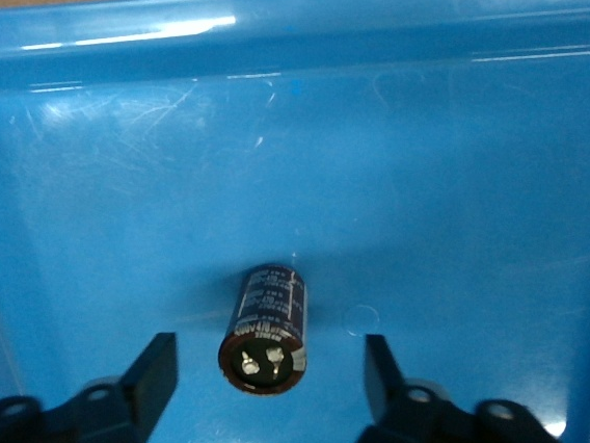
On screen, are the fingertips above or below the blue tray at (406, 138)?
below
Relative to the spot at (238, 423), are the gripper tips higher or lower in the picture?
higher
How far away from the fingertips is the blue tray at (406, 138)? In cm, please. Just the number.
10.5
